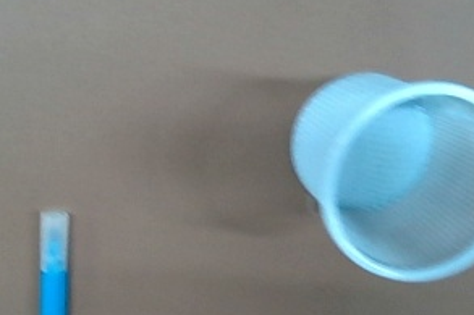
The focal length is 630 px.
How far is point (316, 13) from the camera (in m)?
0.342
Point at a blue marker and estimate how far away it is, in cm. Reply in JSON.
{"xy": [52, 222], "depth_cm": 36.9}
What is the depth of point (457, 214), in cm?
31.3
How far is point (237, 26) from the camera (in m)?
0.342
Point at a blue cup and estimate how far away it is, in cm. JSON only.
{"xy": [414, 168], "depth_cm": 36.5}
